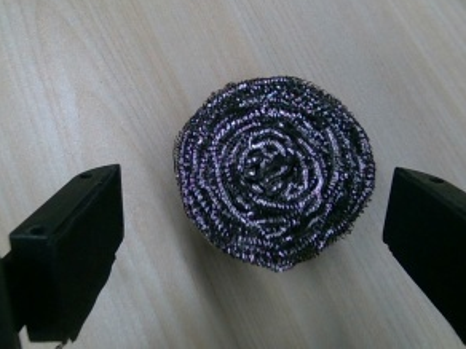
The estimated width of the round steel-wool scourer is 2 inches.
The round steel-wool scourer lies at roughly 4 inches from the camera.
